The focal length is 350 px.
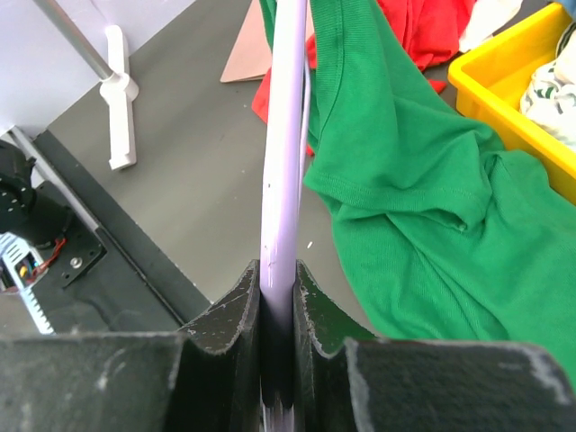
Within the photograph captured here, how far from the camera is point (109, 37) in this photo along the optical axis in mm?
674

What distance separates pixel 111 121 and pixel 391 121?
45.2 centimetres

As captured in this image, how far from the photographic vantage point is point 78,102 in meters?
0.640

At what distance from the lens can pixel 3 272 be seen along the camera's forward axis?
1.595ft

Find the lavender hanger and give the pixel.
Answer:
[287, 135]

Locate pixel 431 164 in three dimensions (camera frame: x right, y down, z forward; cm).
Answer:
(13.9, -5.3, 34.1)

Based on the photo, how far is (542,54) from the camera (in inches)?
16.39

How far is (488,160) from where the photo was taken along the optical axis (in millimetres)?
343

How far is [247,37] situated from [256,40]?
2.3cm

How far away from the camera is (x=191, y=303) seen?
398mm

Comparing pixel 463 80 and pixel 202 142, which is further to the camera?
pixel 202 142

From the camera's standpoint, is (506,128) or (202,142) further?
(202,142)

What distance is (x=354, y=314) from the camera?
34.2 centimetres

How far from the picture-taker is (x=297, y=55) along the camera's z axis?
11.9 centimetres

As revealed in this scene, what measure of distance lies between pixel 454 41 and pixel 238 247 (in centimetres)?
36.0

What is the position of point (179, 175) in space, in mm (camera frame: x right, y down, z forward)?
(-150, -61, 488)

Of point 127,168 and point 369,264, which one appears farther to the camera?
point 127,168

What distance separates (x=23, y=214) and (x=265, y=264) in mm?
426
